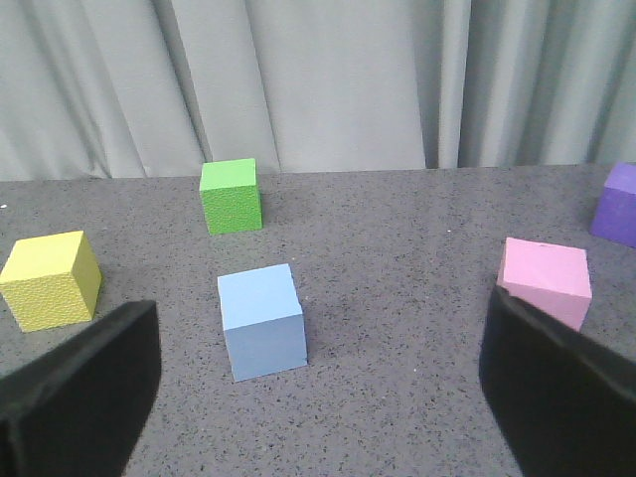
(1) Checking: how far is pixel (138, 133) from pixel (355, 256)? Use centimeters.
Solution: It's about 33 centimeters.
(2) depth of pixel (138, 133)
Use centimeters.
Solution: Somewhere near 63 centimeters.
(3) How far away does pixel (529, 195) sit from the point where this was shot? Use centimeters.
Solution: I'd estimate 59 centimeters.
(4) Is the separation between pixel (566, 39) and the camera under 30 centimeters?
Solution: No
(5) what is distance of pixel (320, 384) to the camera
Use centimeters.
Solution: Pixel (320, 384) sits about 38 centimeters away.
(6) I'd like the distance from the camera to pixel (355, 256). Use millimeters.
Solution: Roughly 508 millimeters.
